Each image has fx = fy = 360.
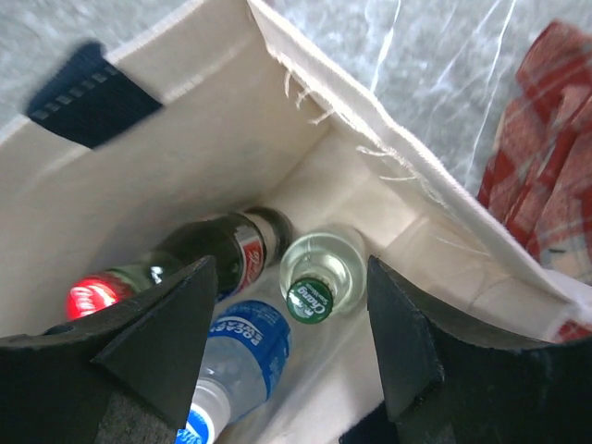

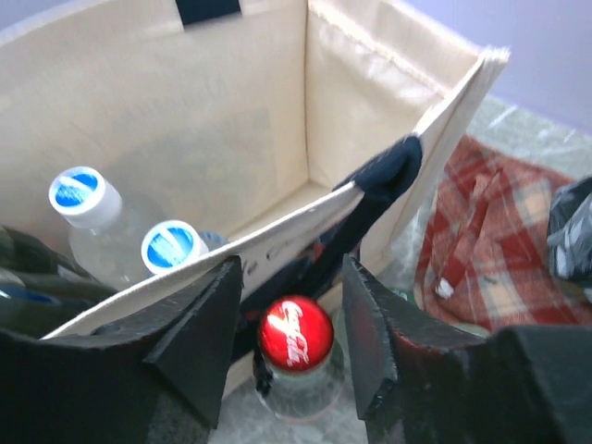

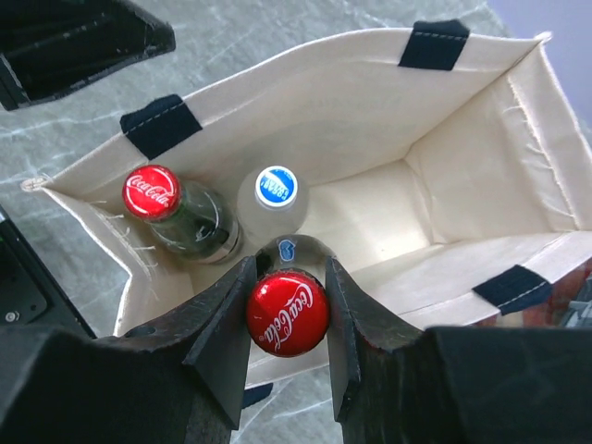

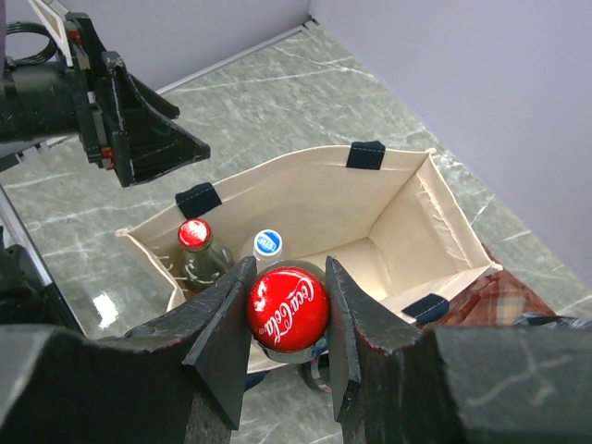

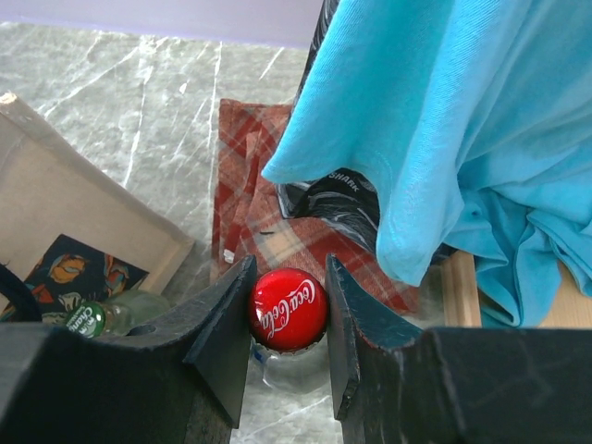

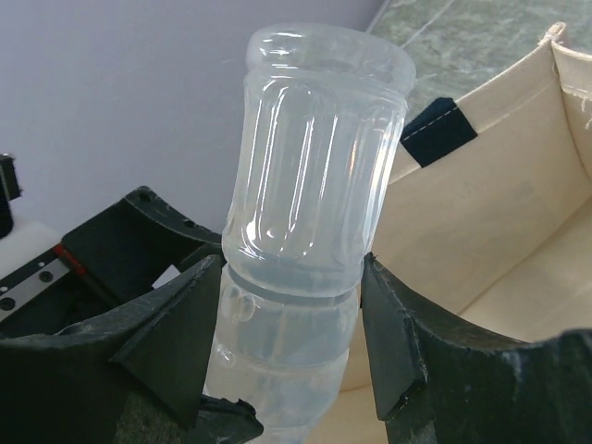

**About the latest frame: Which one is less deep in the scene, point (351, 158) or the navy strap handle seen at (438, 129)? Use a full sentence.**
Measured from the camera, the closer of point (351, 158) and the navy strap handle seen at (438, 129) is point (351, 158).

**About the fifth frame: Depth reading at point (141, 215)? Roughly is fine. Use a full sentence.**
In camera coordinates, point (141, 215) has a depth of 33 cm.

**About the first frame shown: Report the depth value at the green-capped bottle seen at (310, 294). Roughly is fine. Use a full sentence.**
From where the picture was taken, the green-capped bottle seen at (310, 294) is about 20 cm away.

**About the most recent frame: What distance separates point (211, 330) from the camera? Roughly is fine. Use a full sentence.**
The depth of point (211, 330) is 13 cm.

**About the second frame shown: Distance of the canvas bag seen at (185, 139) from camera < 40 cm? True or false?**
true

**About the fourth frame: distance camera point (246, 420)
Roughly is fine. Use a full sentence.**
The estimated depth of point (246, 420) from the camera is 7 cm.

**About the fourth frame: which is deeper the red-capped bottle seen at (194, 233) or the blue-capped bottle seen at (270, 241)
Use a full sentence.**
When the red-capped bottle seen at (194, 233) and the blue-capped bottle seen at (270, 241) are compared by camera distance, the farther is the blue-capped bottle.

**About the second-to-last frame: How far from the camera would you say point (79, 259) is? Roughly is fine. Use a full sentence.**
The depth of point (79, 259) is 29 cm.

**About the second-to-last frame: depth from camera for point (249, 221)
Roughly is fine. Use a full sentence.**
Looking through the camera, point (249, 221) is about 39 cm away.

